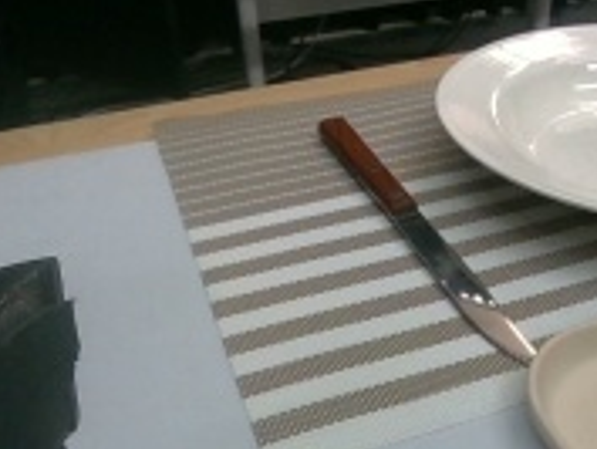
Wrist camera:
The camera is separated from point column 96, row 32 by 1.793 m.
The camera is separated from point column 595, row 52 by 0.409 m.
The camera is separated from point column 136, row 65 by 1.784 m.
